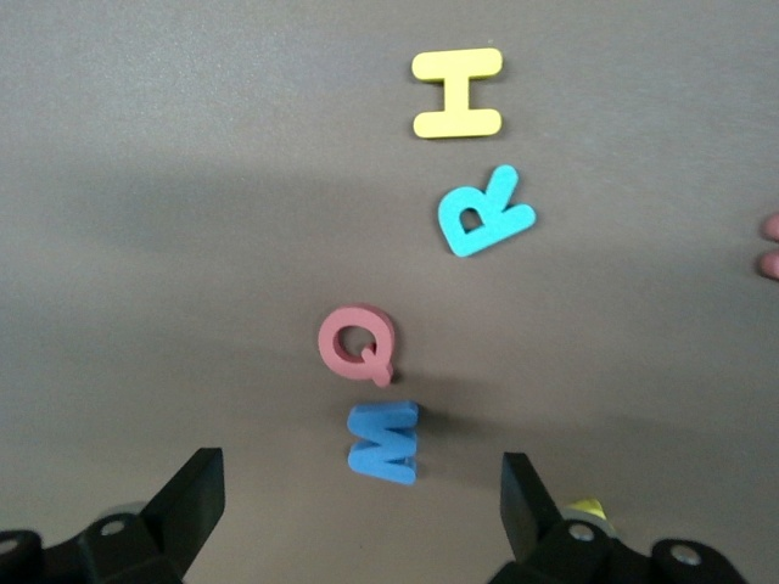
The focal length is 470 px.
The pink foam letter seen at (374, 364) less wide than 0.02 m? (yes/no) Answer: No
